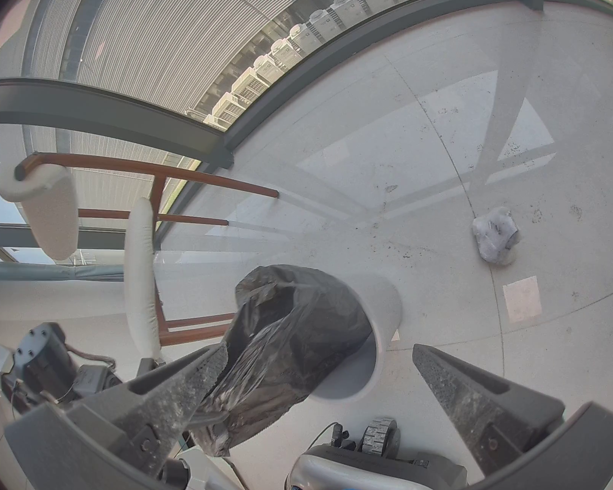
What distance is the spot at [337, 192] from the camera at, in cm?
54.7 centimetres.
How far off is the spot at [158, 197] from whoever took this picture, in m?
0.415 metres.
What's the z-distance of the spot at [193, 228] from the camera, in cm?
118.5 centimetres.
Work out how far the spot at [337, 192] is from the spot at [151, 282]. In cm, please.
49.7 centimetres.
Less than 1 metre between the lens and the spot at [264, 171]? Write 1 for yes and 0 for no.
1
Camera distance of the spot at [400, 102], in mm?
430 millimetres.
